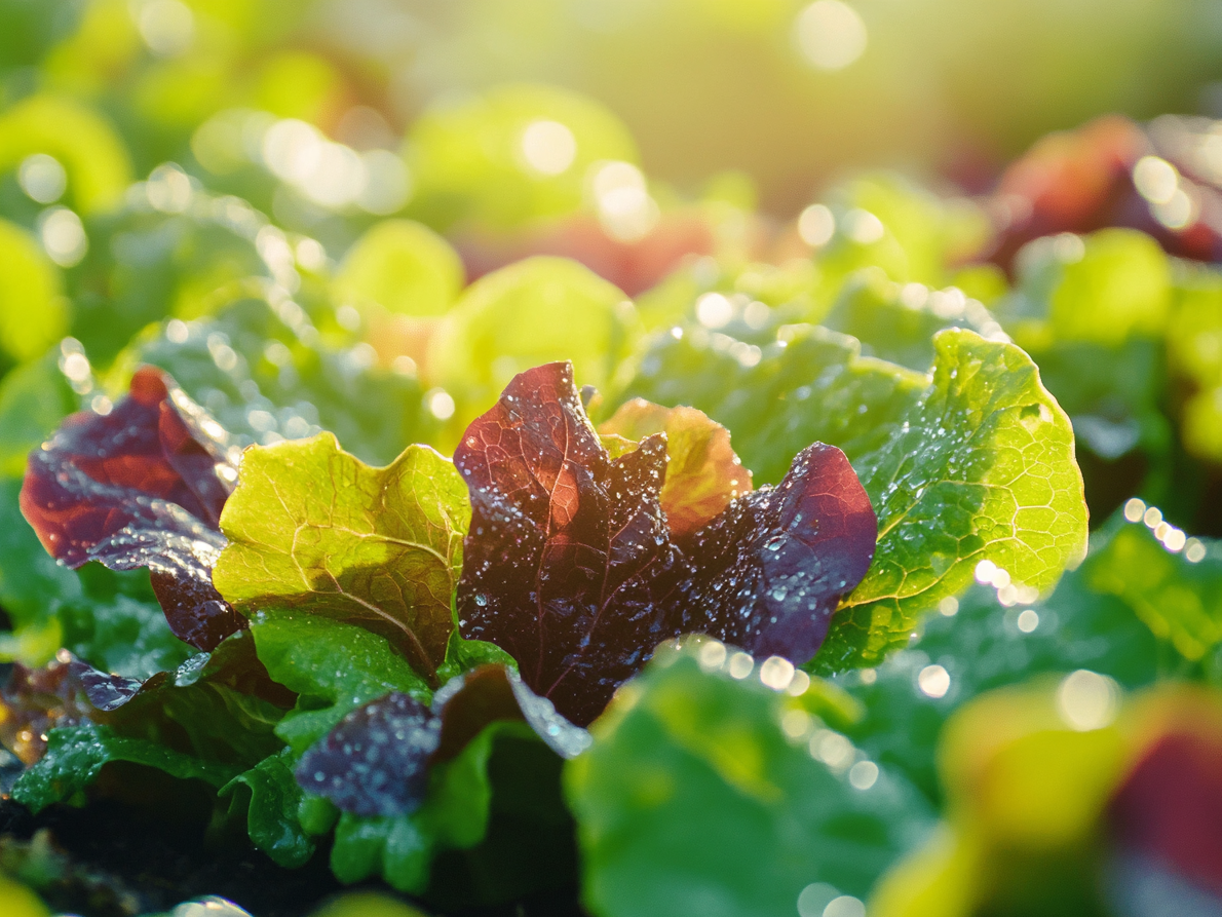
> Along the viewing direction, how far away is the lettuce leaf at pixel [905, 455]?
379mm
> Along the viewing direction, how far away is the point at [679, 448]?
373mm
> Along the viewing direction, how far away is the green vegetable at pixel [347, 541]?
358mm
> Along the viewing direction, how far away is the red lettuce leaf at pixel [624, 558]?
367mm
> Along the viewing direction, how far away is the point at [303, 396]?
463mm
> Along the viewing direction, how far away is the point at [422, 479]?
360mm
